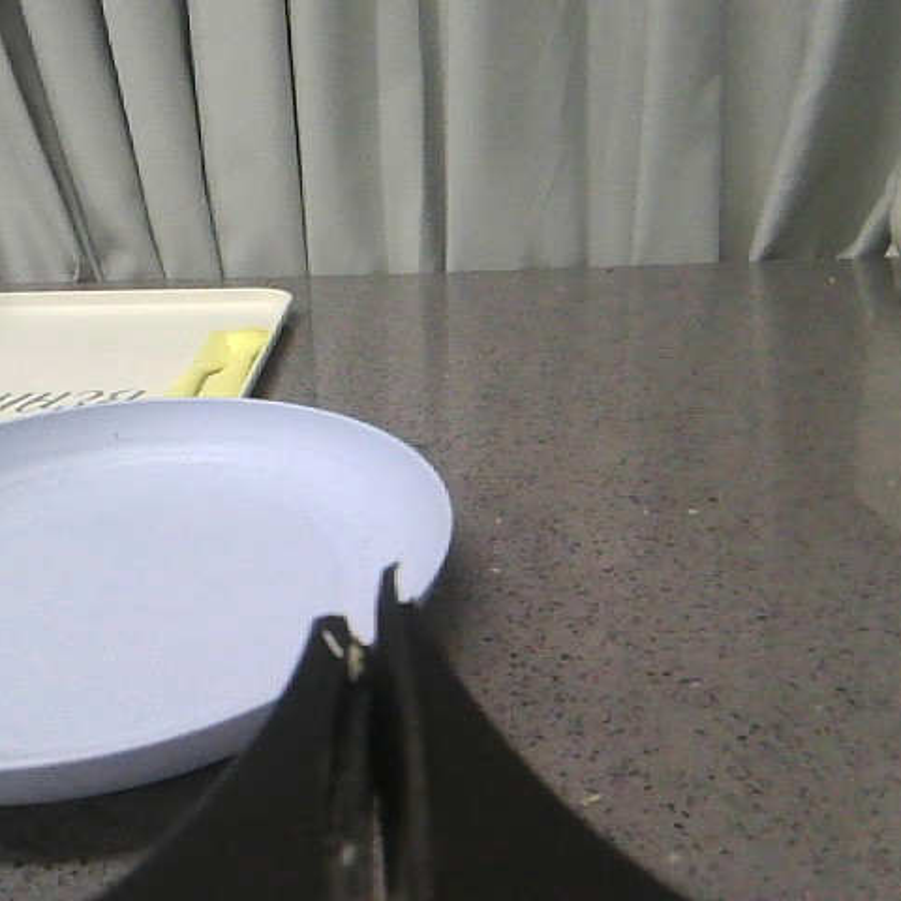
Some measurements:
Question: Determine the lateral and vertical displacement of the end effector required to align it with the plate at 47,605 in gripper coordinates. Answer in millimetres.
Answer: Left: 107 millimetres; down: 94 millimetres.

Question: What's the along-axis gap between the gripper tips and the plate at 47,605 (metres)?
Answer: 0.17 metres.

